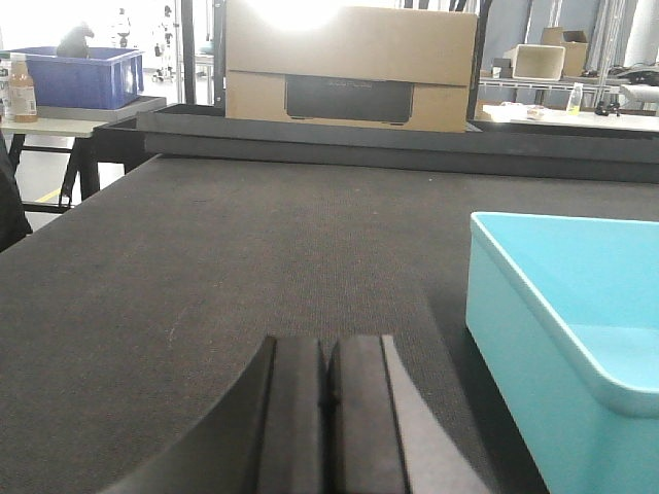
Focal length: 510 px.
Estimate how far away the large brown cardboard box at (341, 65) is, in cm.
94.9
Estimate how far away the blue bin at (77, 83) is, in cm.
140.5
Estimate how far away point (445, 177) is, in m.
0.942
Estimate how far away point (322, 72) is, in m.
0.939
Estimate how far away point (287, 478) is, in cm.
7.0
